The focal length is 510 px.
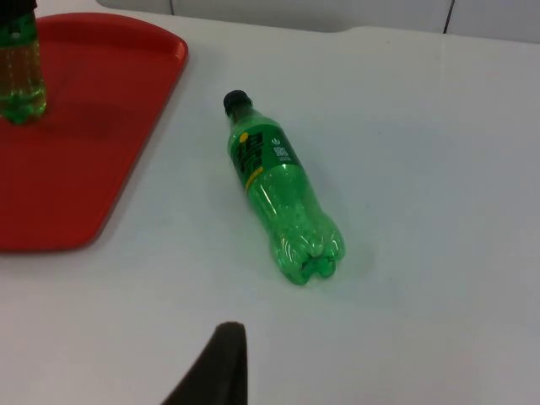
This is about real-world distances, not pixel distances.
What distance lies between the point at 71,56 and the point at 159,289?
15.64 inches

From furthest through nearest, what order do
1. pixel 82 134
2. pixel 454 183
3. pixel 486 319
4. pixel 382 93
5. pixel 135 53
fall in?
pixel 135 53
pixel 382 93
pixel 82 134
pixel 454 183
pixel 486 319

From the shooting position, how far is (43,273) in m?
0.465

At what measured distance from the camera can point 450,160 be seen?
555 millimetres

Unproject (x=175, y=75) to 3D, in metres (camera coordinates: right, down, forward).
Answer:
(-0.117, -0.177, 0.645)

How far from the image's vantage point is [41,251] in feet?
1.577

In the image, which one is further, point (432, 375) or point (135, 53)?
point (135, 53)

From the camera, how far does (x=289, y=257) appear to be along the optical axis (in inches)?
17.36

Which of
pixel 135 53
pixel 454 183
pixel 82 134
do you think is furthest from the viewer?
pixel 135 53

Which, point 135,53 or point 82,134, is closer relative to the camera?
point 82,134

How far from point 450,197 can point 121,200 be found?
1.090 ft

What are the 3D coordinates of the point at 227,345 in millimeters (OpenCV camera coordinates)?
(-8, 25, 101)

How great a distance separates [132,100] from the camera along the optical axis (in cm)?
62.3

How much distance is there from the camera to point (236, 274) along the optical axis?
1.517 ft

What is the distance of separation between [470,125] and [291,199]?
0.266m

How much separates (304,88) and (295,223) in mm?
256

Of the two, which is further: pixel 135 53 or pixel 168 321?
pixel 135 53

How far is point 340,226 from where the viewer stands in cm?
49.8

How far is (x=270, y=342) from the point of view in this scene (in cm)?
41.9

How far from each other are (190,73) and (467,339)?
455mm

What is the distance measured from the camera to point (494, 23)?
685mm

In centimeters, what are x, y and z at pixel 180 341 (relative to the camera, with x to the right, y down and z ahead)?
(-7.3, 10.1, 42.1)

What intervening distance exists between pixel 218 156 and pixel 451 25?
383mm
